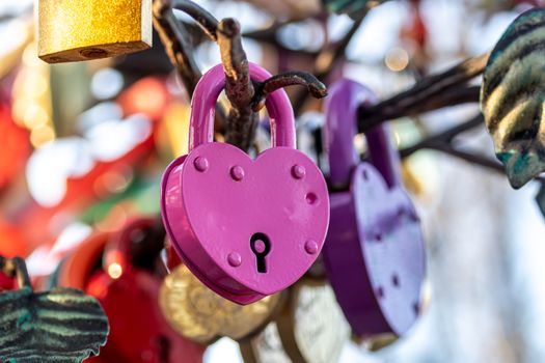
**Question:** Judging true size rather than image size, which is larger, the padlock shackle at pixel x=347, y=132 or the engraved metal lock at pixel x=371, y=223?
**Answer:** engraved metal lock

**Question:** Work out how long the heart padlock keyhole at pixel x=261, y=250 is. In cm, please. Just the number.
**Answer:** 1.2

**Question:** Which is nearest the camera out of the heart padlock keyhole at pixel x=261, y=250 and the padlock shackle at pixel x=347, y=132?
**Answer:** heart padlock keyhole

